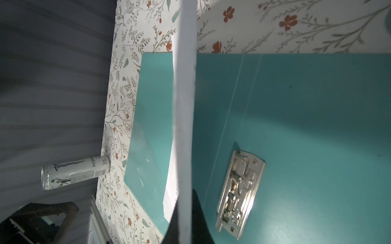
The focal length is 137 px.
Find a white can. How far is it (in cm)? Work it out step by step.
Position in the image: (74, 172)
Opposite edges: (73, 162), (77, 182)
Size in pixels = sqrt((77 - 73)**2 + (182 - 162)**2) = 20 px
Actual size ~ 5.3 cm
Distance from the camera = focal length * actual size / size in pixels = 137 * 5.3 / 20 = 36.3 cm
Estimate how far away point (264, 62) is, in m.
0.151
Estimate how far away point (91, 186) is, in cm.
54.4
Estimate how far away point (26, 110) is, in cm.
36.9
